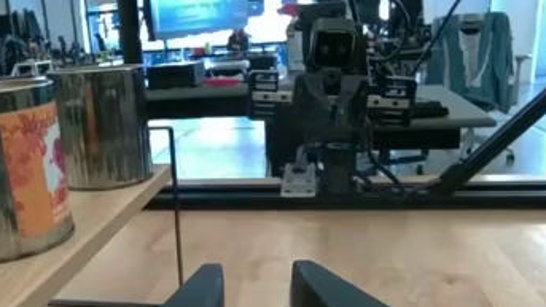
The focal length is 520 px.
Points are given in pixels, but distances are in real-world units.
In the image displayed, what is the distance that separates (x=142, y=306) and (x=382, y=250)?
29.2 cm

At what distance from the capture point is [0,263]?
0.819 feet

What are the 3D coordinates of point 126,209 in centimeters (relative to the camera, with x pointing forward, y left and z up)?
(34.2, 10.0, -3.8)

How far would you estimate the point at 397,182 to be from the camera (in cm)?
77.9

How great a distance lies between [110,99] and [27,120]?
0.401ft

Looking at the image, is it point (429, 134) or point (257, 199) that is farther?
point (429, 134)

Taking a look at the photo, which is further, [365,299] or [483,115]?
[483,115]

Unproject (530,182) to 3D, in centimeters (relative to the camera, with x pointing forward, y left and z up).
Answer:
(81.8, -38.0, -4.5)

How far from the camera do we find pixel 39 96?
0.847ft

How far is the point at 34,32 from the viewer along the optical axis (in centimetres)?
445.9

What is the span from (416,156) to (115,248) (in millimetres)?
679

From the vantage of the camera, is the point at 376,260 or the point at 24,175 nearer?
the point at 24,175

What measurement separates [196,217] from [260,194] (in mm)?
104

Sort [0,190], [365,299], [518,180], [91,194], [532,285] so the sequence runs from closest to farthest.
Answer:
[365,299], [0,190], [91,194], [532,285], [518,180]

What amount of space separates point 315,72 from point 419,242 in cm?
24.2

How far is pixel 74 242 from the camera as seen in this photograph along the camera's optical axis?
27.7 centimetres

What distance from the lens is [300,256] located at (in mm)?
607

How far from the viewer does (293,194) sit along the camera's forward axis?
78.3 centimetres

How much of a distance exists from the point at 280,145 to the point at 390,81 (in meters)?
0.470

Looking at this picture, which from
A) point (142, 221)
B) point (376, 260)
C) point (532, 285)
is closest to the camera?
point (532, 285)

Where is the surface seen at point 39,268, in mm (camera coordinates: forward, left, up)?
(244, 118, -58)

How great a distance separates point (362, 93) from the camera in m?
0.591

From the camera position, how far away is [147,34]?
1143 millimetres
